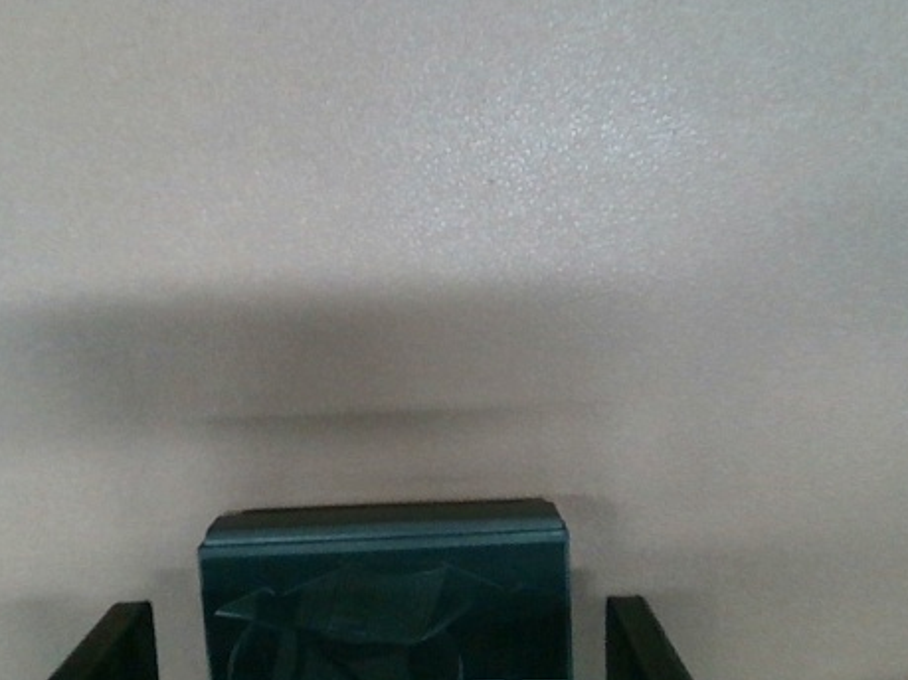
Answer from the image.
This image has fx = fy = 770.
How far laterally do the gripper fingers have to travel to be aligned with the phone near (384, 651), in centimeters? right by 0.2
